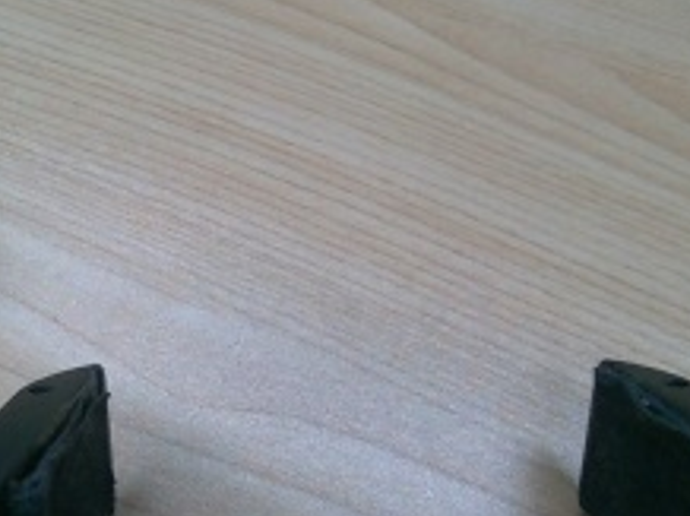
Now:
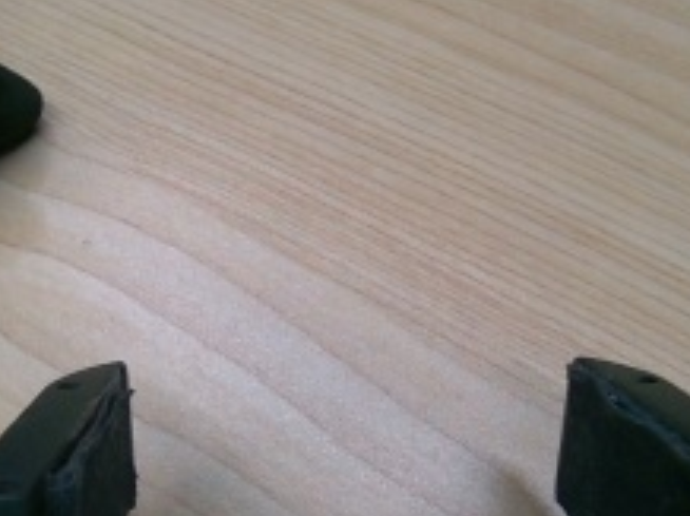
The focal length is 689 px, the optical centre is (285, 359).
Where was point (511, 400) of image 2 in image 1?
[112, 276]
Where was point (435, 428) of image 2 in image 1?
[34, 309]
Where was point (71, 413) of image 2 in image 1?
on the gripper
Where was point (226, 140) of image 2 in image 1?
out of view
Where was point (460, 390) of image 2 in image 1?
[64, 273]
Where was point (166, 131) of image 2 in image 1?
out of view
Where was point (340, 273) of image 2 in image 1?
out of view
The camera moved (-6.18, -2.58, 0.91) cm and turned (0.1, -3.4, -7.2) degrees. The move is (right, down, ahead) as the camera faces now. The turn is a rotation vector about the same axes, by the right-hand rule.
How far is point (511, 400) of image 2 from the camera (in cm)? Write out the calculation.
Match in image 1: (112, 276)
Lens distortion: small
With the camera's turn undone = (112, 276) rotated by (-0.1, 3.4, 7.2) degrees = (166, 260)
Shift in x = 166 - 511 = -345 px
Pixels from centre = 166 - 285 = -119 px
Depth = (focal length · move right - pixels from centre · move ahead) / shift = (689 · (-6.18) - (-119) · 0.91) / (-345) = (-4258.02 - (-108.29)) / (-345) = -4149.73 / (-345) = 12.0 cm
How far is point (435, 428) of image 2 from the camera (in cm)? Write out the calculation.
Match in image 1: (34, 309)
Lens distortion: small
With the camera's turn undone = (34, 309) rotated by (-0.1, 3.4, 7.2) degrees = (87, 283)
Shift in x = 87 - 435 = -348 px
Pixels from centre = 87 - 285 = -198 px
Depth = (focal length · move right - pixels from centre · move ahead) / shift = (689 · (-6.18) - (-198) · 0.91) / (-348) = (-4258.02 - (-180.18)) / (-348) = -4077.84 / (-348) = 11.7 cm
